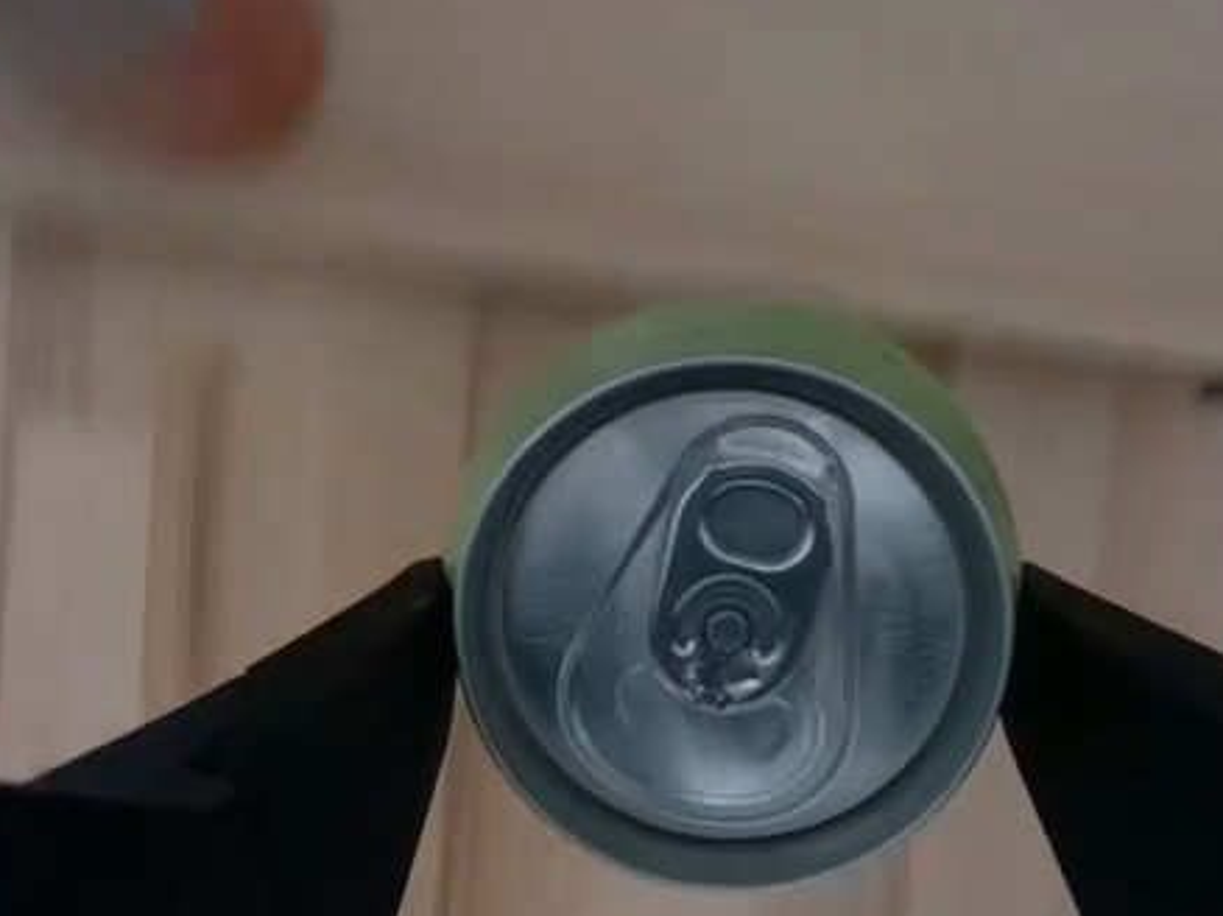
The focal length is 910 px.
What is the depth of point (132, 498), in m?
0.26
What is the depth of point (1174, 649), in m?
0.08
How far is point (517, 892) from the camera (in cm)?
25.6
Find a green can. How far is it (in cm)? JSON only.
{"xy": [640, 671], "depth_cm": 8.7}
